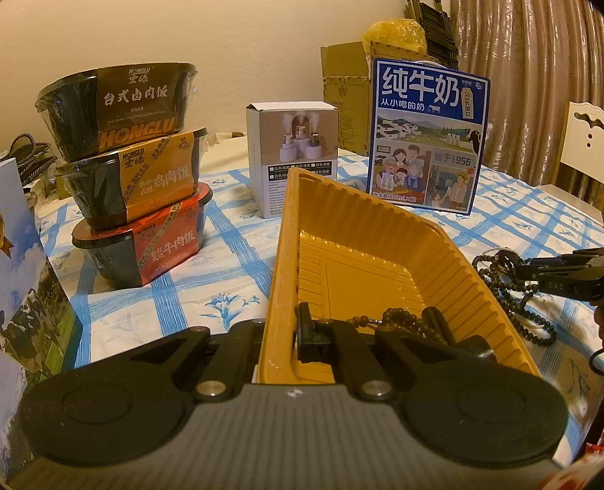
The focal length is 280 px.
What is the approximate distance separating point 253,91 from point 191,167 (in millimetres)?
962

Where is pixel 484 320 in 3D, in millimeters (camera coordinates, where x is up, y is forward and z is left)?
(-74, 203, -171)

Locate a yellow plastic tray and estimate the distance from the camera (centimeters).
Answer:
(362, 241), 33.6 centimeters

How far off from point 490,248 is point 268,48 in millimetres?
1170

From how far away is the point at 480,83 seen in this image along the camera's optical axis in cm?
37.2

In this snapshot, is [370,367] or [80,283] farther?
[80,283]

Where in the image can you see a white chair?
(581, 143)

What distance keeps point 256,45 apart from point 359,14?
0.635 metres

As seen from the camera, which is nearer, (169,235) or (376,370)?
(376,370)

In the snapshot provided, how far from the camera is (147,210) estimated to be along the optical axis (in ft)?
0.970

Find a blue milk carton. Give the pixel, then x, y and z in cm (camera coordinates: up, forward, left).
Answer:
(427, 140), at (18.3, 45.6, -24.6)

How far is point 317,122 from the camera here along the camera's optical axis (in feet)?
1.388

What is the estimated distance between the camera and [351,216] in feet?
1.065

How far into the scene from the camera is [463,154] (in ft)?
1.467

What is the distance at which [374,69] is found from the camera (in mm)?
421

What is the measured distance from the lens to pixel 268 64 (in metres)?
1.080

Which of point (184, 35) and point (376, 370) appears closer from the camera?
point (376, 370)

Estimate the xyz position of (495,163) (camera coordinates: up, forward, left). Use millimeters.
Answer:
(510, 1498, -1368)

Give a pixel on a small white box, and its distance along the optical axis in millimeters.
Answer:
(293, 151), 435 millimeters

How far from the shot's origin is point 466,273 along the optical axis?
0.832ft

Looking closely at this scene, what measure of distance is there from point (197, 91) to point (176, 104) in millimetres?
883

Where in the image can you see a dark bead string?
(400, 320)
